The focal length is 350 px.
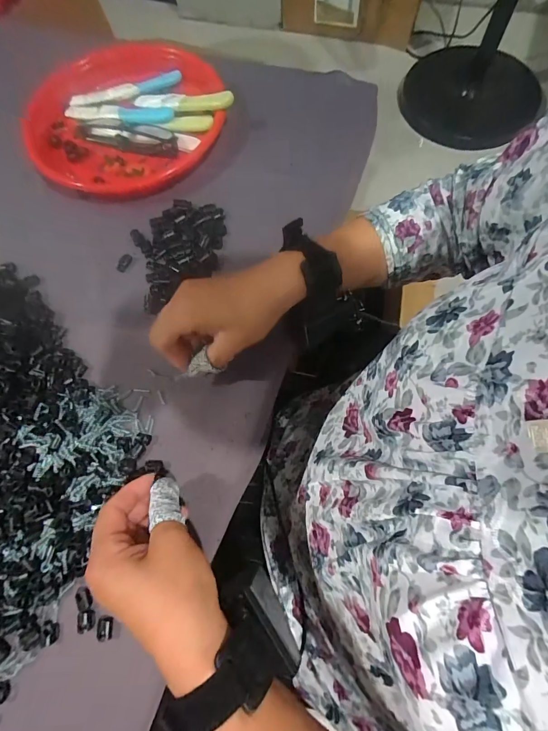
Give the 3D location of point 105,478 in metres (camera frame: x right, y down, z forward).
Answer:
(-0.151, 0.101, 0.317)

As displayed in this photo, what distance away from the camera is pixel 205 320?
0.942 ft

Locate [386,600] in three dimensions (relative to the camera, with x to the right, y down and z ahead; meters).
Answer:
(0.059, 0.122, 0.183)

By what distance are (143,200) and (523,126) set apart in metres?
1.411

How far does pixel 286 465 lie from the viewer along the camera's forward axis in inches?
16.18

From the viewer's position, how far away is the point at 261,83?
478 millimetres

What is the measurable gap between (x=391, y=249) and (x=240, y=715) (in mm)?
346

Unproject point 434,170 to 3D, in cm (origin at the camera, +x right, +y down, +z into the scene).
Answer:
(54.1, -66.0, 119.3)

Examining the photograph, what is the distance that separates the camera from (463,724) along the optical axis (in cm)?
14.1

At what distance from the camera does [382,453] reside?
0.251 metres

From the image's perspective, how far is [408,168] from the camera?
3.848 feet

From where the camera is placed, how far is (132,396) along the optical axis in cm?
35.5

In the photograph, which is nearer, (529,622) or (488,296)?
(529,622)

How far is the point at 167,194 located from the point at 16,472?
346 mm

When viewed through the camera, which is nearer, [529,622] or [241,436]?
[529,622]

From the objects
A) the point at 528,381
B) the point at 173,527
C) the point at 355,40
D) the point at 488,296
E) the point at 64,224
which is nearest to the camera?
the point at 528,381

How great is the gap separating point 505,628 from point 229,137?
1.766 feet

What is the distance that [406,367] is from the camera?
22.8 centimetres

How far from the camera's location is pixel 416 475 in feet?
0.635

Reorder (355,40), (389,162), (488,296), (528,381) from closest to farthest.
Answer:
(528,381) < (488,296) < (389,162) < (355,40)

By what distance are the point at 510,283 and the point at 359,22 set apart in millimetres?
1675

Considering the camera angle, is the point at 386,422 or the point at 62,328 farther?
the point at 62,328

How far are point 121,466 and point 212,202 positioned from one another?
319 mm
